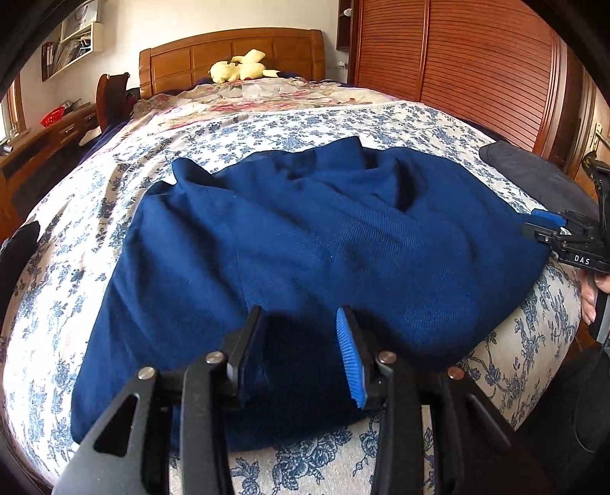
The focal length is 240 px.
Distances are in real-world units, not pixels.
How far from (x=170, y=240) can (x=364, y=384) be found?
0.178 metres

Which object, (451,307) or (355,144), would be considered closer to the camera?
(451,307)

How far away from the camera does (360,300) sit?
0.456ft

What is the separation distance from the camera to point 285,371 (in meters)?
0.107

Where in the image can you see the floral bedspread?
(76, 266)

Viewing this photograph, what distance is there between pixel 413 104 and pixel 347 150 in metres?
0.684

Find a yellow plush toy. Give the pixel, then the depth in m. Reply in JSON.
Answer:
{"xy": [239, 68], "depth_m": 1.188}

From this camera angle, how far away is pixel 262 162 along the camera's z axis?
0.295 metres

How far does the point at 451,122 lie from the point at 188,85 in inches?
66.32

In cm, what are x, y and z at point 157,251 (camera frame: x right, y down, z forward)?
(-12.1, -0.1, 16.8)

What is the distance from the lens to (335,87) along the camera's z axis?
1.155 m

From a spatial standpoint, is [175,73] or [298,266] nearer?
[298,266]

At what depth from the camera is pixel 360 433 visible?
0.096m

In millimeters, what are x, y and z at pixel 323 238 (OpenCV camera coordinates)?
(16, -11, 177)

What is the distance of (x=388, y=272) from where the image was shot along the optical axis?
155mm

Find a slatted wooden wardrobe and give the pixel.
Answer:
[476, 68]

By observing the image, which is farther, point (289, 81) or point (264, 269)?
point (289, 81)

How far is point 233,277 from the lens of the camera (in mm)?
152

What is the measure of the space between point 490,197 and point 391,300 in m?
0.236

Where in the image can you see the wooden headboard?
(228, 53)

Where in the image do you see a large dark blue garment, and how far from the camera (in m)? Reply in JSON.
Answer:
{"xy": [305, 243], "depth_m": 0.172}

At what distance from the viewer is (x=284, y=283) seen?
0.147 m
